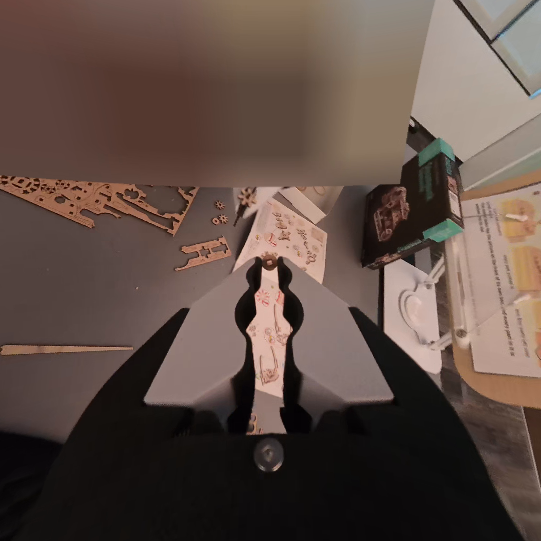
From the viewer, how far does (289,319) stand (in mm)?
109

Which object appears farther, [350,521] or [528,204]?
[528,204]

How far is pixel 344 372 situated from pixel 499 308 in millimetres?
387

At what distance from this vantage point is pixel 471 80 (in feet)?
7.867

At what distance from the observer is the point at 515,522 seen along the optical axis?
4.799 feet

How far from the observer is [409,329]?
0.493m

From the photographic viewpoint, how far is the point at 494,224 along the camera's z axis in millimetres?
384

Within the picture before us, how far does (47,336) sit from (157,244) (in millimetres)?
145

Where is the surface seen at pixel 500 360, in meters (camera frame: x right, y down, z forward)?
(0.286, 0.114, 0.301)

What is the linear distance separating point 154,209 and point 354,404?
34.3 centimetres

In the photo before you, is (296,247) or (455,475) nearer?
(455,475)

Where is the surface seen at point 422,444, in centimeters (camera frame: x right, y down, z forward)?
(3.4, 3.9, 5.3)

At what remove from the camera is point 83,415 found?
6.0 centimetres

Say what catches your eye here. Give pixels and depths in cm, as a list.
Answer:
- dark kit box (410, 212): 42.9 cm
- wooden file (63, 349): 24.4 cm
- instruction sheet (284, 241): 40.7 cm
- small round wooden washer (269, 262): 14.8 cm

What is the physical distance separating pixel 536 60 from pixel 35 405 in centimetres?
378.7

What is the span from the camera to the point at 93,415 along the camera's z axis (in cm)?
6.0

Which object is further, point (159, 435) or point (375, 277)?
point (375, 277)

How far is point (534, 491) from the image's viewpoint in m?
1.651
